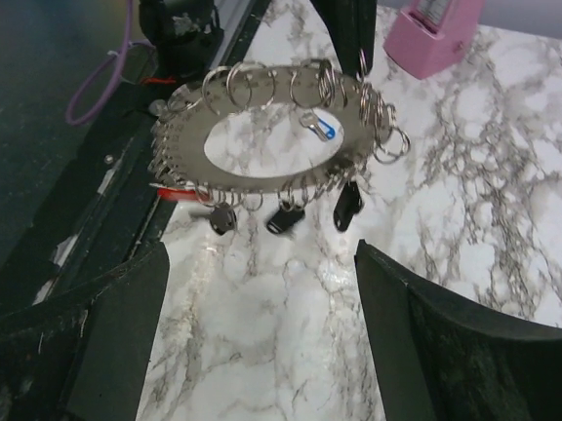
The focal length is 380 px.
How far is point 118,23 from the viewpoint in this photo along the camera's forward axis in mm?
615

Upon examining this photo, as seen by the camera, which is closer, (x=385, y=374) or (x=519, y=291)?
(x=385, y=374)

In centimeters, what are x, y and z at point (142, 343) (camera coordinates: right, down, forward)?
(-4.4, 4.2, 12.1)

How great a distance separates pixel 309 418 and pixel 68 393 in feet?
1.08

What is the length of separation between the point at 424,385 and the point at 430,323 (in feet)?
0.05

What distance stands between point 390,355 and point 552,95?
641 millimetres

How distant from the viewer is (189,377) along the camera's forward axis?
37.3 centimetres

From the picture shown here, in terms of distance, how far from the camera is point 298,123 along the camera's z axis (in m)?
0.53

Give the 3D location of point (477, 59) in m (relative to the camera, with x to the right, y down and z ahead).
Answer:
(0.315, -0.241, 0.607)

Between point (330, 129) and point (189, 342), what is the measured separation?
0.32 metres

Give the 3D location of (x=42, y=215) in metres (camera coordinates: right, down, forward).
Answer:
(-0.283, 0.006, 0.447)

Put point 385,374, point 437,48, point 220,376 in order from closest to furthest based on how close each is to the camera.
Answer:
point 385,374, point 220,376, point 437,48

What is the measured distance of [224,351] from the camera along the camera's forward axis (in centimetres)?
38.6

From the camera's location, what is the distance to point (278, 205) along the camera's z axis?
0.46 metres

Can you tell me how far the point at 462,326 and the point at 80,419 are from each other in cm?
8.2

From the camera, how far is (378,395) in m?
0.37

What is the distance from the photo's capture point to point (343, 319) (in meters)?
0.41

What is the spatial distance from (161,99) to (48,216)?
213mm

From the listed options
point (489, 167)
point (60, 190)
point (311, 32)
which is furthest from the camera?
point (311, 32)

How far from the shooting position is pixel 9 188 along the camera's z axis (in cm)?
46.3

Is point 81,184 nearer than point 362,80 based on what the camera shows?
No

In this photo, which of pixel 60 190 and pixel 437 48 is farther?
pixel 437 48

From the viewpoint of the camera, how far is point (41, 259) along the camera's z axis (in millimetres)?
422
